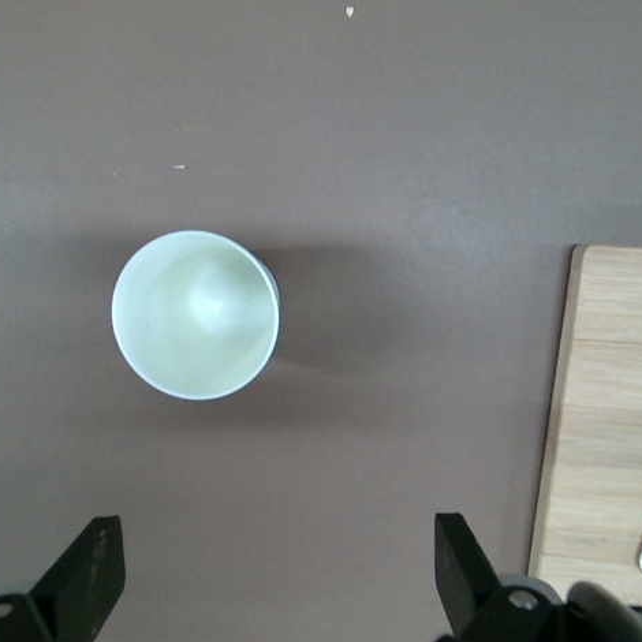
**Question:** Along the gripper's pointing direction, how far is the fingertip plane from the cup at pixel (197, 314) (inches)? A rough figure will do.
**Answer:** 6 inches

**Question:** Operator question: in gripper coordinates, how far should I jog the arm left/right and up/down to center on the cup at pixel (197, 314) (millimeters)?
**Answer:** Left by 57 millimeters and up by 51 millimeters

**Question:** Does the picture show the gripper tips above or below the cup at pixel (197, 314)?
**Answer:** Below

